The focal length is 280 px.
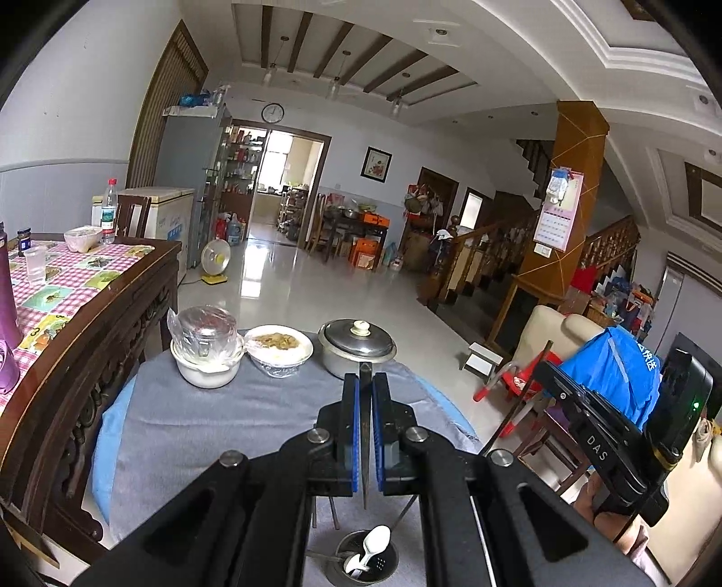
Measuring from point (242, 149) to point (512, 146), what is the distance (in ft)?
15.908

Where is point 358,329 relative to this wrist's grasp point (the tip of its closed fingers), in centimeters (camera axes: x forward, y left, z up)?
(61.6, 0.3, -1.8)

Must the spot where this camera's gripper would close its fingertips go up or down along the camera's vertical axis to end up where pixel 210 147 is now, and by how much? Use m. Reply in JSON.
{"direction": "up", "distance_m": 1.668}

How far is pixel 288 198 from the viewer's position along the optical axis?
475.5cm

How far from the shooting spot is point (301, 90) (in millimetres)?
3375

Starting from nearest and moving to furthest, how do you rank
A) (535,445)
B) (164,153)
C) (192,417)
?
(192,417) → (535,445) → (164,153)

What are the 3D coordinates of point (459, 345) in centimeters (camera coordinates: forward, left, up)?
(268.3, -100.7, -36.0)

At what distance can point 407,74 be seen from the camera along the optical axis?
2.452 meters

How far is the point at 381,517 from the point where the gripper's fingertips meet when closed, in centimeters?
41.8

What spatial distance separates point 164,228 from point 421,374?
83.98 inches

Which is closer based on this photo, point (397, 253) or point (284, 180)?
point (284, 180)

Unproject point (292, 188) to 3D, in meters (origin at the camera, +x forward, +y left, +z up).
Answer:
(4.603, 1.230, 2.216)

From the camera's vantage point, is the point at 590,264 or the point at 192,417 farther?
the point at 590,264

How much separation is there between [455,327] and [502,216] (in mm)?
3816

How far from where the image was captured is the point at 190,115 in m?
1.878

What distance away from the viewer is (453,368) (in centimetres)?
221.5

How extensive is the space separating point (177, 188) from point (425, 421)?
2.371 meters

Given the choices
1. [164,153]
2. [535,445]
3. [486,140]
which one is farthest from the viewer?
[486,140]

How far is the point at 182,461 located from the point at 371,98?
4686mm

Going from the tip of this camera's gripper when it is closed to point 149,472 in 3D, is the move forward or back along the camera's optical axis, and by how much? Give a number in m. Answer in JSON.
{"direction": "forward", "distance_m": 0.178}

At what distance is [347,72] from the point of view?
8.638ft

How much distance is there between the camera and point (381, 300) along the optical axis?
10.774 ft

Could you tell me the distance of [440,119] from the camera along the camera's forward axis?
3.898 m

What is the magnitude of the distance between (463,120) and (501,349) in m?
3.804

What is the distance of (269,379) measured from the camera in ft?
2.159

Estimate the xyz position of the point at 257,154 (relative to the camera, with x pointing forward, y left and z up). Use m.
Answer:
(3.847, 1.705, 2.588)

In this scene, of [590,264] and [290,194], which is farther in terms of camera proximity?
[290,194]
